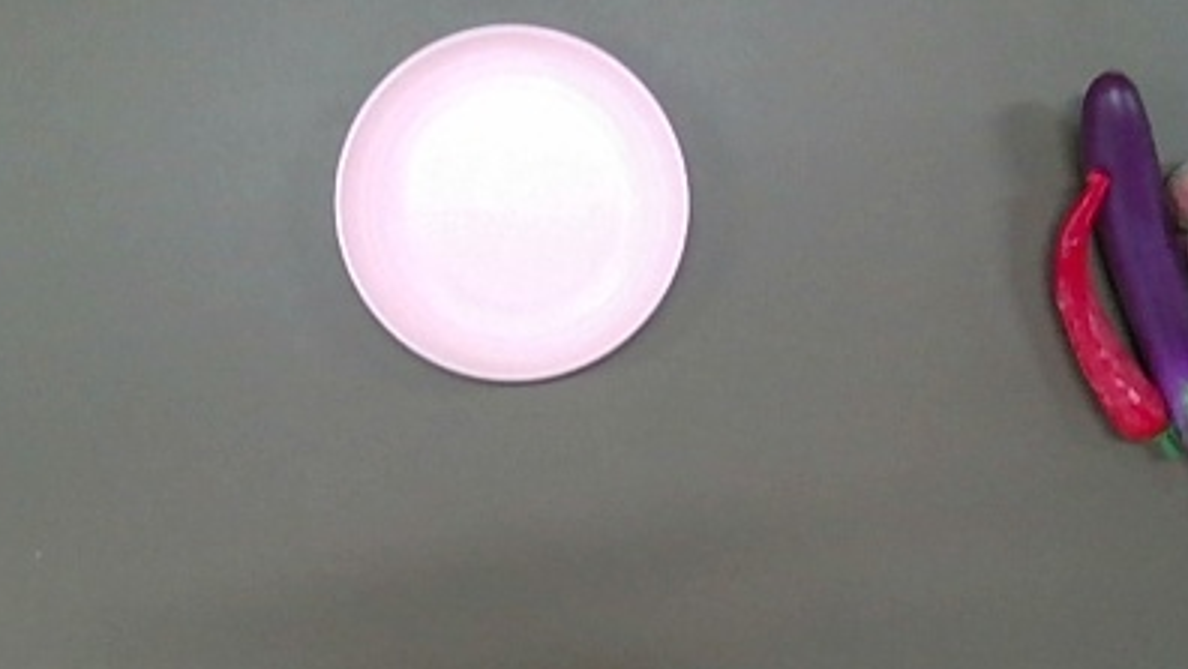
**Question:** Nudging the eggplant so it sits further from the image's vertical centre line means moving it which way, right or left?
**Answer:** right

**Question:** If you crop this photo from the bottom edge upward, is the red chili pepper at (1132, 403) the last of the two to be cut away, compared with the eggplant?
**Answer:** no

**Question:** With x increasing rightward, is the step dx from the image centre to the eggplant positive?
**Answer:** yes

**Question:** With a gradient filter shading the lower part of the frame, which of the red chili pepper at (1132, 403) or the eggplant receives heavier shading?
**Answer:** the red chili pepper

